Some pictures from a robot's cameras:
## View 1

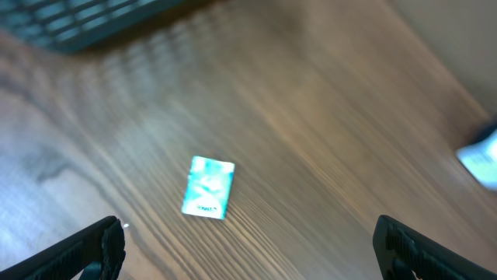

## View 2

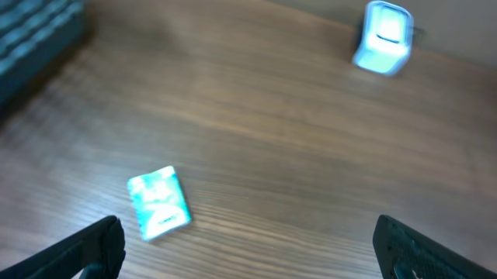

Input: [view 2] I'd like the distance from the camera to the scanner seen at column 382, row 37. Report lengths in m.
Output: It's roughly 0.496m from the lens.
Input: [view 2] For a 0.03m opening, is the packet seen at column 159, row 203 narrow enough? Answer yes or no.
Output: No.
